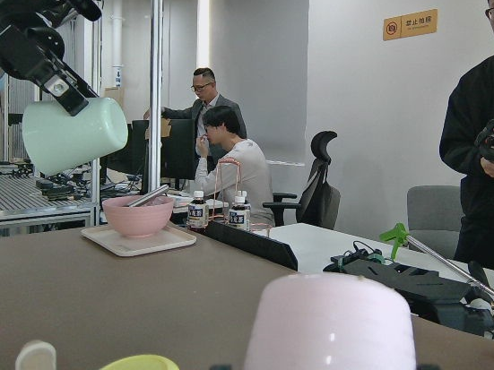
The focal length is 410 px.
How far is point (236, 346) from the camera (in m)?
0.589
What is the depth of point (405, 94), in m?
2.871
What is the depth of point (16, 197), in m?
1.958
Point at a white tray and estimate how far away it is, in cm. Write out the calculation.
Location: (170, 237)
Endpoints: (92, 240), (194, 241)
Size in pixels = √((194 - 92)² + (241 - 240)²) = 102 px
Physical size ≈ 26.9 cm
Distance from the camera = focal length × physical size / size in pixels = 410 × 26.9 / 102 = 108.1 cm
